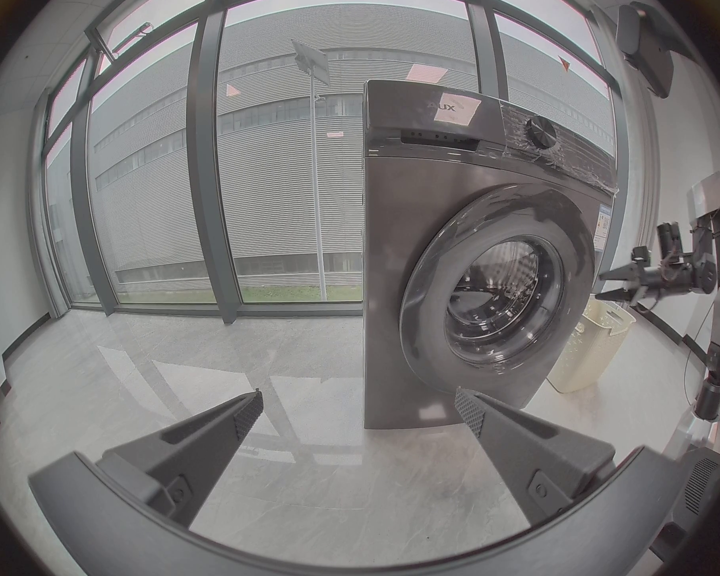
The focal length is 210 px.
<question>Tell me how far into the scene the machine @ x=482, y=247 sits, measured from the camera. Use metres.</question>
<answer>Roughly 0.306 m from the viewpoint.</answer>
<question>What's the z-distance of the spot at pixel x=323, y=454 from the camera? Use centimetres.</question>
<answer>Roughly 50.1 cm.</answer>
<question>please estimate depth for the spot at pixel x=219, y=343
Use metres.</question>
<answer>Around 0.942 m.</answer>
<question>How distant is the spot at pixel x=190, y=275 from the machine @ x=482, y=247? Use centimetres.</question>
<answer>Roughly 155.5 cm in a straight line.</answer>
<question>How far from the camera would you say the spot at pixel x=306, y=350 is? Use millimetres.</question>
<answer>I'd estimate 937 mm.</answer>
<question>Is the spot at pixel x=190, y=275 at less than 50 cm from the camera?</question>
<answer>no</answer>
